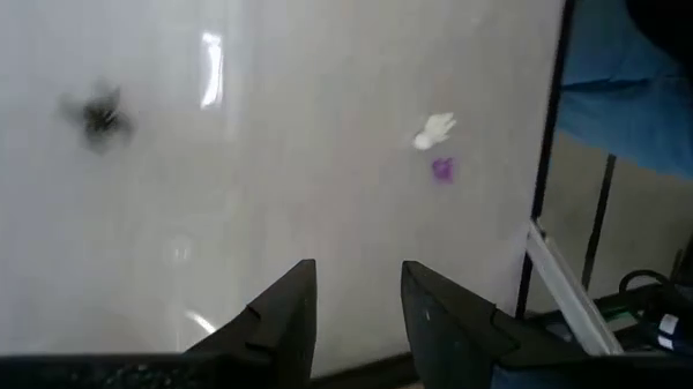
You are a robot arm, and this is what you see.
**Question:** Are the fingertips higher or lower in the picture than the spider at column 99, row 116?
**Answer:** lower

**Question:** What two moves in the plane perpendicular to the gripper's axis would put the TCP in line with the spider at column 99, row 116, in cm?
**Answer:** left 12.8; up 3.6

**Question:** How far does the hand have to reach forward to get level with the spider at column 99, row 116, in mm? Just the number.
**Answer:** 100

